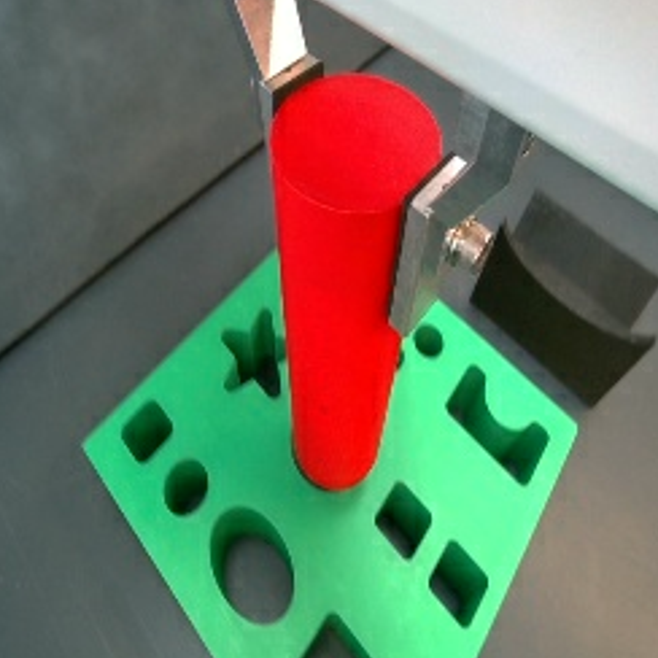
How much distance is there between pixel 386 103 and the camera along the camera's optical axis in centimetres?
12.9

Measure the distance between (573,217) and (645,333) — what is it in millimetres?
101

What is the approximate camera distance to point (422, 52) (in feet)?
0.252

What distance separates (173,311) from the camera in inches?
14.22

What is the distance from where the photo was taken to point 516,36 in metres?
0.065

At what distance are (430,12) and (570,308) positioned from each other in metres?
0.292

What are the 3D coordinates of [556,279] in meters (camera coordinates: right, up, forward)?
(0.208, 0.034, 0.388)

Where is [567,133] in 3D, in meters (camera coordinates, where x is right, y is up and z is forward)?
(0.037, 0.023, 0.066)

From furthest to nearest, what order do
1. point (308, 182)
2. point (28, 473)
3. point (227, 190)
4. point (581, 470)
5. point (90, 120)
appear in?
point (227, 190) → point (90, 120) → point (581, 470) → point (28, 473) → point (308, 182)

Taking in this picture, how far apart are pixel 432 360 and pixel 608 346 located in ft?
0.427

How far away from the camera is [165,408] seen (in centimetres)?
26.8

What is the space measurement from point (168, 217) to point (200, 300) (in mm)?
86

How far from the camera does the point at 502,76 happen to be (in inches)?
2.68

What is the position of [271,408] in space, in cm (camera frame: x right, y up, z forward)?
(-3.8, -3.9, 27.3)

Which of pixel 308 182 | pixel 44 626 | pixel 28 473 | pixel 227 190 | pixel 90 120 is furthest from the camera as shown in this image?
pixel 227 190

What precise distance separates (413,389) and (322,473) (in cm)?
9.4

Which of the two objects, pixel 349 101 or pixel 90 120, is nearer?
pixel 349 101

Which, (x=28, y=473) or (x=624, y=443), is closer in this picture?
(x=28, y=473)

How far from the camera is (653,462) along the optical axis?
0.327m

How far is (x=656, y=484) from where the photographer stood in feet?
1.048

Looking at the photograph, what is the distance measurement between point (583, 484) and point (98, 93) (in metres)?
0.450

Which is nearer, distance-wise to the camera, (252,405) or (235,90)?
(252,405)

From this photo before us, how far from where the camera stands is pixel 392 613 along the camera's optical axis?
22.6cm
